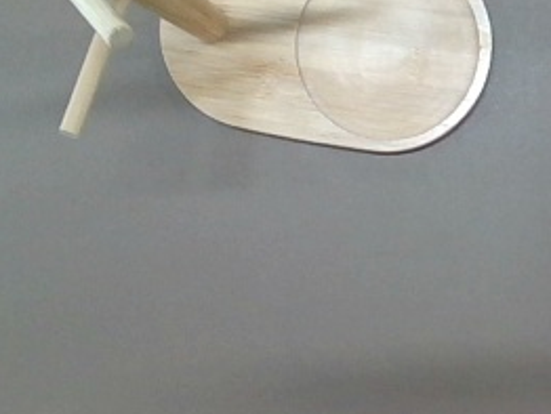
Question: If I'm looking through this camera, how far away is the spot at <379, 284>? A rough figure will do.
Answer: Approximately 21 inches

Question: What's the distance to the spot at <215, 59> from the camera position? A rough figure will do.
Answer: Approximately 22 inches

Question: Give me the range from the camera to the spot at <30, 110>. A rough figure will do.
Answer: Approximately 24 inches

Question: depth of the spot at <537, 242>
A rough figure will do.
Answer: Approximately 20 inches

